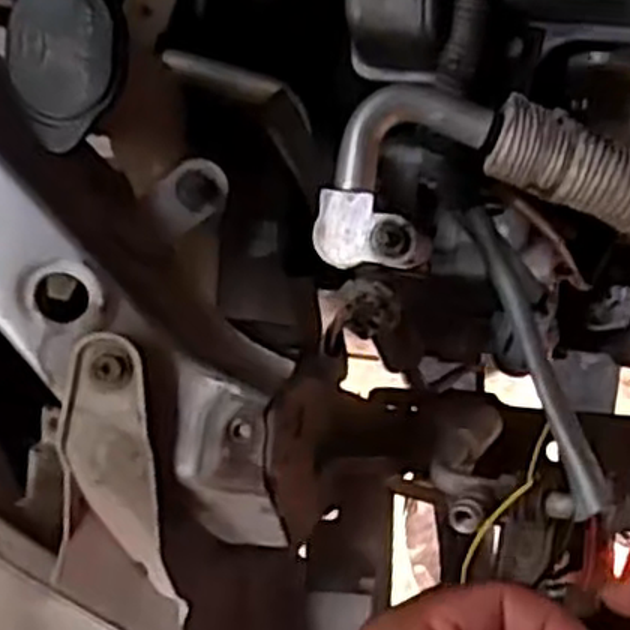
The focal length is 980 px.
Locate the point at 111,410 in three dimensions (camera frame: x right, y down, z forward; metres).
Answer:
(-0.073, 0.036, 0.375)

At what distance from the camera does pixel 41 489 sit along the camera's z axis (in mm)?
404

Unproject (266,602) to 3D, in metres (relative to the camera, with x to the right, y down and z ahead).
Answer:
(-0.024, 0.145, 0.488)

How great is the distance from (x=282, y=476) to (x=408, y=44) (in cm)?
18.4

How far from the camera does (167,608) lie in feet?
1.380

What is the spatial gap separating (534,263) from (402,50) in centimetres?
17.0

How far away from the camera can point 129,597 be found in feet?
1.357

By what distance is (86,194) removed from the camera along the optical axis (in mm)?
397

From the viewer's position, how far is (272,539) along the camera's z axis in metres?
0.420

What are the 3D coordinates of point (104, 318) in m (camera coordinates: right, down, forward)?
(-0.075, 0.003, 0.376)

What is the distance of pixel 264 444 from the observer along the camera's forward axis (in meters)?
0.384

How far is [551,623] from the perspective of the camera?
0.345 meters

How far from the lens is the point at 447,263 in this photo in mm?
538

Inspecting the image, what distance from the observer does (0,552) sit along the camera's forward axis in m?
0.391

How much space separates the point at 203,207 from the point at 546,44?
6.69 inches
